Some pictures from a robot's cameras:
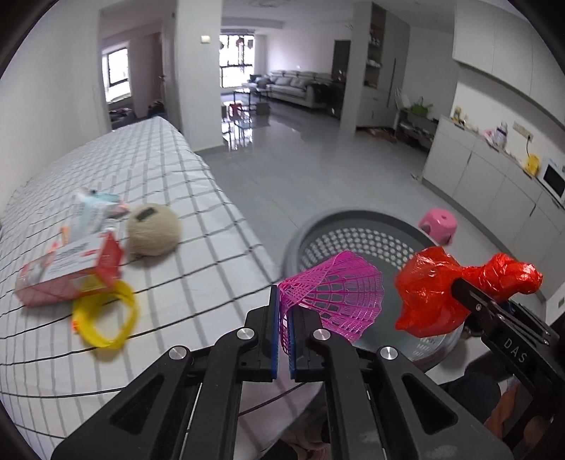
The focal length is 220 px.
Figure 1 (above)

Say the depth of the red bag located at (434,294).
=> 14.1cm.
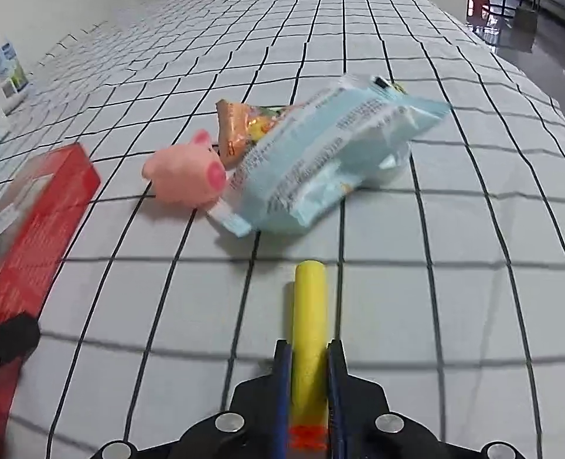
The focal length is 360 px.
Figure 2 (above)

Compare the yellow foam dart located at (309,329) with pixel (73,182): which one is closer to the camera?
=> The yellow foam dart located at (309,329).
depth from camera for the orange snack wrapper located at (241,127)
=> 20.8cm.
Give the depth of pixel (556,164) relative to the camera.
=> 18.3cm.
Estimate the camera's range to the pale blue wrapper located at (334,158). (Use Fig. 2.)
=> 15.2cm.
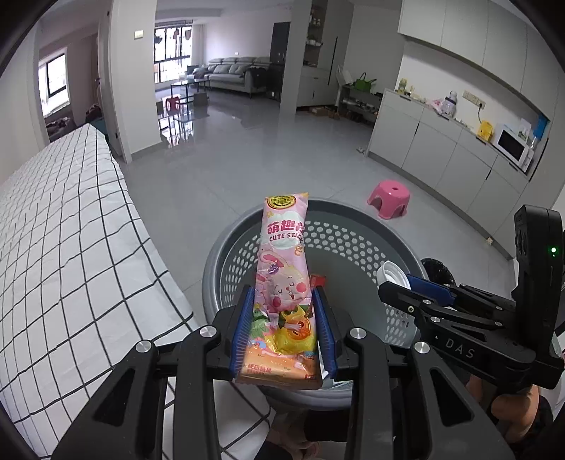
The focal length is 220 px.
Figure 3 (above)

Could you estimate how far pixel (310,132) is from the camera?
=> 257.9cm.
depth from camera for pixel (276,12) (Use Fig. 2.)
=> 48.5cm.
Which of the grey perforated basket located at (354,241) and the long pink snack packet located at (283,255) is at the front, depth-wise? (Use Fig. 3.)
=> The long pink snack packet.
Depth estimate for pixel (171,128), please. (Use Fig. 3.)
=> 239.4cm.
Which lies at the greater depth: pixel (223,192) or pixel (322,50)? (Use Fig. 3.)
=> Pixel (322,50).
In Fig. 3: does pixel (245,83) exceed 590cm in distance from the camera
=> No.
